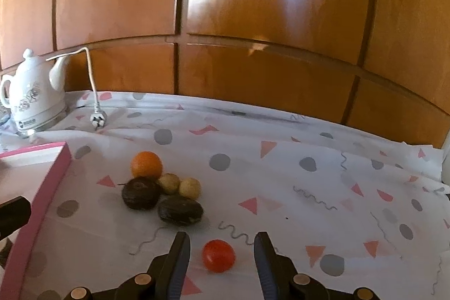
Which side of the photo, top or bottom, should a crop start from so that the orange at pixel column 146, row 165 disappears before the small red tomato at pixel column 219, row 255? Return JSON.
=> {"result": "top"}
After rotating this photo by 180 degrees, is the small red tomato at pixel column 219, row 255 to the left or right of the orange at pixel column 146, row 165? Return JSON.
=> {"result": "left"}
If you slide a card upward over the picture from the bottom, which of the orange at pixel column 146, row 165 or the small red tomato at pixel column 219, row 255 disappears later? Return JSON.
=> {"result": "the orange"}
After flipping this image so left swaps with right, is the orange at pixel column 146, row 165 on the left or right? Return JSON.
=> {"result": "right"}
